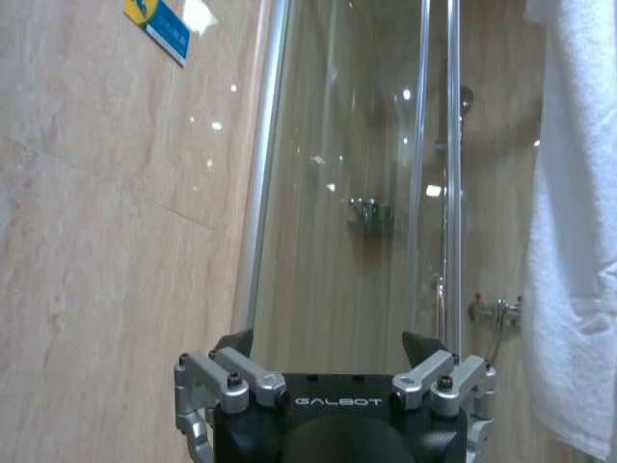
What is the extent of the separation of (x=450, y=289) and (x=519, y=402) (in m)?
0.793

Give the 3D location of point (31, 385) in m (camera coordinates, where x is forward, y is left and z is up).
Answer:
(0.375, 0.336, -0.135)

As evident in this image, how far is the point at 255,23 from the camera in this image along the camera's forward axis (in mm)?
764

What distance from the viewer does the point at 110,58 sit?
1.524 ft

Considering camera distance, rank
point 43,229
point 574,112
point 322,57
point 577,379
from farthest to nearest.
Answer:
point 322,57
point 574,112
point 577,379
point 43,229

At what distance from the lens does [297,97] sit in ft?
2.591

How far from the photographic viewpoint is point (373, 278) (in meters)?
0.614

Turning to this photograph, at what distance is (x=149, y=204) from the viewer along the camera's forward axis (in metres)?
0.513

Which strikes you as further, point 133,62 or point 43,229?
point 133,62

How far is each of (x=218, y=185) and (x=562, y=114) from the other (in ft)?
2.092

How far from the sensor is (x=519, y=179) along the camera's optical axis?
46.46 inches

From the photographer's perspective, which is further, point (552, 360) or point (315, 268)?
point (315, 268)

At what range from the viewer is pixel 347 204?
671mm

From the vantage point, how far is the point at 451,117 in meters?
0.627

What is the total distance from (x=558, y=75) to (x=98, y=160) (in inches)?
29.95

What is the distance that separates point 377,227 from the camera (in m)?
0.636

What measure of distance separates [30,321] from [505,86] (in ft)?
4.882

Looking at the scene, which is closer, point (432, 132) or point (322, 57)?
point (432, 132)

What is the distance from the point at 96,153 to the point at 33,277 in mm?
145

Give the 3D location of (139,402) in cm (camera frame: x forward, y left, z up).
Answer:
(48.6, 26.9, -19.5)

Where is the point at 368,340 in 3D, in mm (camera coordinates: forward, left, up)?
(590, -106, -148)

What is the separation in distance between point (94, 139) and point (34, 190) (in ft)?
0.300

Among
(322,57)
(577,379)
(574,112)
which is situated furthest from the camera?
(322,57)
